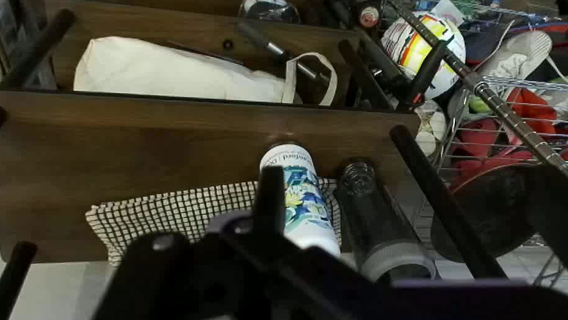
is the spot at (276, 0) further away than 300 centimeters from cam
No.
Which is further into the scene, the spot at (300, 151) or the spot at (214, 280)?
spot at (300, 151)
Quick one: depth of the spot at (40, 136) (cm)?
59.1
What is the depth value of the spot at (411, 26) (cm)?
92.5
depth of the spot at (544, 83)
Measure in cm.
90.7
